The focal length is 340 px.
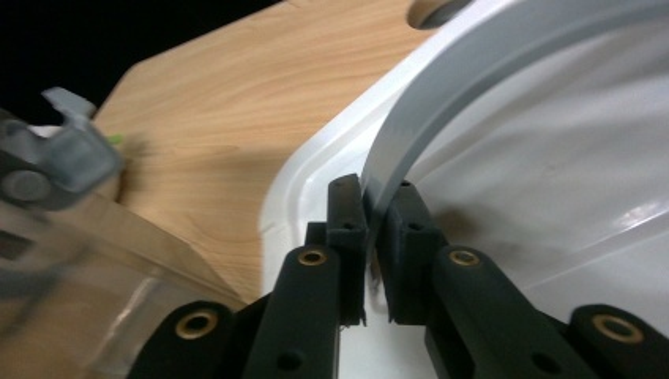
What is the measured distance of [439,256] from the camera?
7.3 cm

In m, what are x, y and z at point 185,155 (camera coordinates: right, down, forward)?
(-0.132, -0.030, 0.305)

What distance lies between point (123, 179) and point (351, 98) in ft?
0.891

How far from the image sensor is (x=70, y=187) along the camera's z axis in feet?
0.348

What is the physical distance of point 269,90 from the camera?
28.1cm

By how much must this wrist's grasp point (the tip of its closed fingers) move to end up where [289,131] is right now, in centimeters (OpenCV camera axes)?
(-3.9, -4.6, 12.4)

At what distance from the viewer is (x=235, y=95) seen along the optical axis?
0.310 m

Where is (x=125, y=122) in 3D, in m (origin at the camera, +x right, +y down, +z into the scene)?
(-0.272, -0.087, 0.445)

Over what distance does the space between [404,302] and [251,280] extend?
0.418 ft

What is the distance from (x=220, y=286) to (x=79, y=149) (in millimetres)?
105

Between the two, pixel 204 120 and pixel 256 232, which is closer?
pixel 256 232

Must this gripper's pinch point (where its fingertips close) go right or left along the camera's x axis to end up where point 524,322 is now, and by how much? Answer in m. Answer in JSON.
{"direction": "right", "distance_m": 0.021}

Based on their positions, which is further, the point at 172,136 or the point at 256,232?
the point at 172,136

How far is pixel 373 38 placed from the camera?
0.239 meters

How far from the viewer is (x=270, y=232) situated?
0.194 metres

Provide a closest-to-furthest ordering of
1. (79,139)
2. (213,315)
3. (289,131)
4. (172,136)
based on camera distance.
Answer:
(213,315) < (79,139) < (289,131) < (172,136)

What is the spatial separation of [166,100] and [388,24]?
28.9 cm

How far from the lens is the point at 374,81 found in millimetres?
215

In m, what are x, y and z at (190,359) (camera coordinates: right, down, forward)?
(-0.021, 0.025, 0.051)

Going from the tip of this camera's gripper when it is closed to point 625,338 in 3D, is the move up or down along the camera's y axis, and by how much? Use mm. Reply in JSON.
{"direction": "down", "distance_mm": 17}

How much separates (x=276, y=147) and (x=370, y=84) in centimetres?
7.5

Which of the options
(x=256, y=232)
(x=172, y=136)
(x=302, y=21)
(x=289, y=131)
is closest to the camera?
(x=256, y=232)

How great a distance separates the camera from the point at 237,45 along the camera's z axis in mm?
369

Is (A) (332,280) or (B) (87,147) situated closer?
(A) (332,280)

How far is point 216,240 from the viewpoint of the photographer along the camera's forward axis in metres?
0.220

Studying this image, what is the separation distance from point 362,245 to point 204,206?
197 millimetres

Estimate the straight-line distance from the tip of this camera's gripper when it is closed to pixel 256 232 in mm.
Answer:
108
